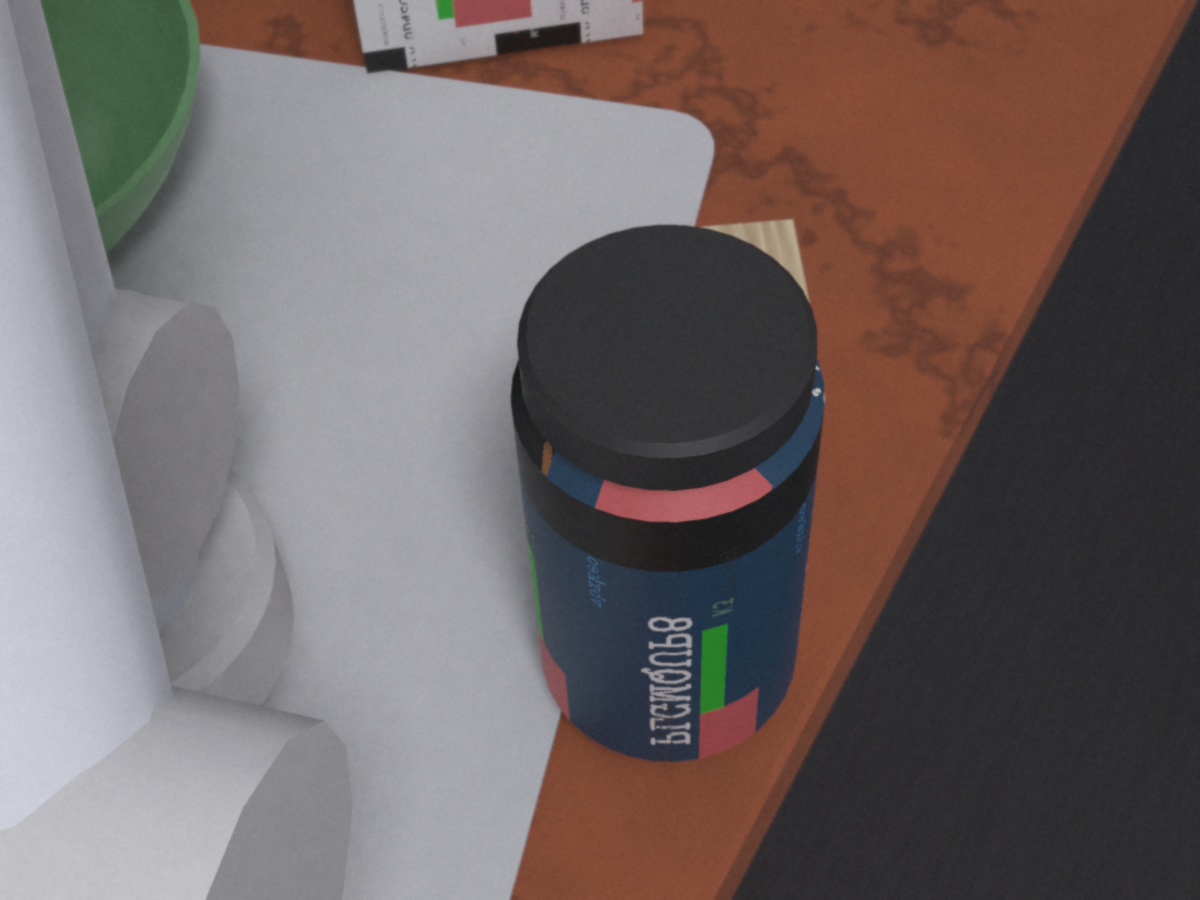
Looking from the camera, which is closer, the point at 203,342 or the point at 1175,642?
the point at 203,342

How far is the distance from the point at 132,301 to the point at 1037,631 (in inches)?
43.28

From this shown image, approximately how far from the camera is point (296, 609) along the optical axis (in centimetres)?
48.2

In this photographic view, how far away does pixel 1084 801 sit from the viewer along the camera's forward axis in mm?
1300

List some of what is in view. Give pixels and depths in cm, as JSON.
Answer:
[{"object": "jar", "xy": [668, 484], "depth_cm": 35.4}]

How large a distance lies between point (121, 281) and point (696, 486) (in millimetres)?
261

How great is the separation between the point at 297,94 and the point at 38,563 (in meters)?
0.39

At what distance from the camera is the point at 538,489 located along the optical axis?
14.79 inches

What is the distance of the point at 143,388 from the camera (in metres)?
0.37

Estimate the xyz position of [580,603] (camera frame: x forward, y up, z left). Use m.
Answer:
(0.398, -0.033, 0.004)

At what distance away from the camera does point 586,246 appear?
1.233 ft

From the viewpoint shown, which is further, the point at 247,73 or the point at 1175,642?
the point at 1175,642

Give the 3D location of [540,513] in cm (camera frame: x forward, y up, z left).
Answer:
(38.3, -1.3, 1.2)

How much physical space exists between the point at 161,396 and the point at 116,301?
2.2 cm

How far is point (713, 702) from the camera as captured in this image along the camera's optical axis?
0.42 meters

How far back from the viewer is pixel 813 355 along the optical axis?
0.36m

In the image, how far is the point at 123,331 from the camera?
37.2 cm
